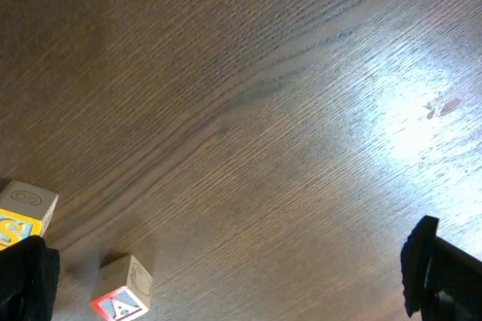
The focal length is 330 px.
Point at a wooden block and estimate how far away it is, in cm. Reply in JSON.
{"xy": [120, 296], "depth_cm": 22.3}
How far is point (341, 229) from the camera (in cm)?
25.9
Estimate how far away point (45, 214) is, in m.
0.202
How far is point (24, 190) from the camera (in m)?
0.211
